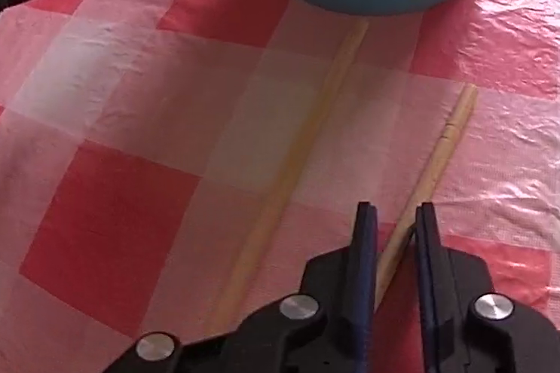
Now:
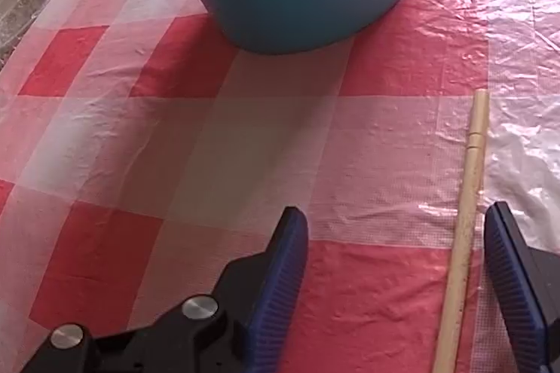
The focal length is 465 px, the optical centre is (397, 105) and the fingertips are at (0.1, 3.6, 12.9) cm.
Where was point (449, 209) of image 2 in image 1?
[524, 207]
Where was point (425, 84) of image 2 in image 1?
[498, 78]
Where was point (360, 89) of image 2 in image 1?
[432, 70]
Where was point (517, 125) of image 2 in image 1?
out of view
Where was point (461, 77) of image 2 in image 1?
[532, 78]
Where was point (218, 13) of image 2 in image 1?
out of view
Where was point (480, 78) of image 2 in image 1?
[550, 83]
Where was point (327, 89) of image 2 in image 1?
[396, 62]
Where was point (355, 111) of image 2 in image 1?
[427, 92]
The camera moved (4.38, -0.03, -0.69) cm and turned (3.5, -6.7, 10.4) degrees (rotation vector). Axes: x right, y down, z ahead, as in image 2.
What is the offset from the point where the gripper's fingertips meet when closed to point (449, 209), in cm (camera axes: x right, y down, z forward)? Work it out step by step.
In image 1: (524, 207)
Lens distortion: small
Corrected for the turn = (524, 207) rotated by (-3.5, 6.7, -10.4) degrees = (607, 211)
Disparity in x = 607 − 449 = 158 px
Pixels from centre = 607 − 397 = 210 px
Depth = (focal length × move right − pixels from centre × move ahead) ÷ disparity = (465 × 4.38 − 210 × (-0.69)) ÷ 158 = (2036.7 − (-144.9)) ÷ 158 = 2181.6 ÷ 158 = 13.8 cm
Right of the camera = (x − centre x) × depth ÷ focal length = (449 − 397) × 13.8 ÷ 465 = 1.5 cm
Down from the camera = (y − centre y) × depth ÷ focal length = (209 − 105) × 13.8 ÷ 465 = 3.1 cm
Offset = (right, down, depth) − fingertips = (1.5, 3.1, 13.8) − (0.1, 3.6, 12.9) = (1.4, -0.5, 0.9) cm
Between the fingers? maybe
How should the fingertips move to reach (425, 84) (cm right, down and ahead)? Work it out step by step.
In image 1: (498, 78)
Lens distortion: small
Corrected for the turn = (498, 78) rotated by (-3.5, 6.7, -10.4) degrees = (552, 83)
Disparity in x = 552 − 425 = 127 px
Pixels from centre = 552 − 397 = 155 px
Depth = (focal length × move right − pixels from centre × move ahead) ÷ disparity = (465 × 4.38 − 155 × (-0.69)) ÷ 127 = (2036.7 − (-106.95)) ÷ 127 = 2143.65 ÷ 127 = 16.9 cm
Right of the camera = (x − centre x) × depth ÷ focal length = (425 − 397) × 16.9 ÷ 465 = 1.0 cm
Down from the camera = (y − centre y) × depth ÷ focal length = (84 − 105) × 16.9 ÷ 465 = -0.8 cm
Offset = (right, down, depth) − fingertips = (1.0, -0.8, 16.9) − (0.1, 3.6, 12.9) = (0.9, -4.4, 4.0) cm
Between the fingers? no
